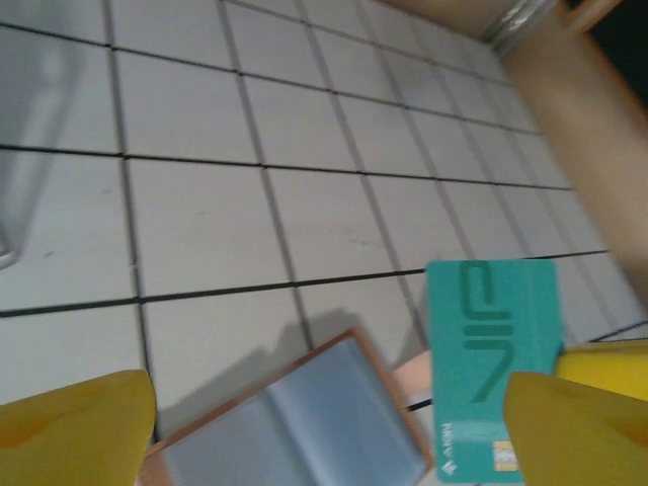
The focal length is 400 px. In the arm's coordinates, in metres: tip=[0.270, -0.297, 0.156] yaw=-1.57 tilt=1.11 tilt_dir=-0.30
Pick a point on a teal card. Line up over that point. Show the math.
Teal card: at (496, 328)
Where the gripper would land: (185, 445)
Error right in the image ≈ 0.087 m
Error up in the image ≈ 0.036 m
Image right, in the arm's axes = (cos(yaw), sin(yaw)) = (cos(-1.57), sin(-1.57)) = (0.001, -1.000)
Image up, in the arm's axes = (-sin(yaw), cos(yaw)) = (1.000, 0.001)
Move = error right × image right + error up × image up = 0.087 × (0.001, -1.000) + 0.036 × (1.000, 0.001) = (0.036, -0.087) m
Goal = tip + move = (0.270, -0.297) + (0.036, -0.087) = (0.306, -0.384) m
Distance to move = √(0.036² + (-0.087)²) = 0.094 m
Already lined up (within 0.02 m)? 0.094 ≥ 0.02, so no
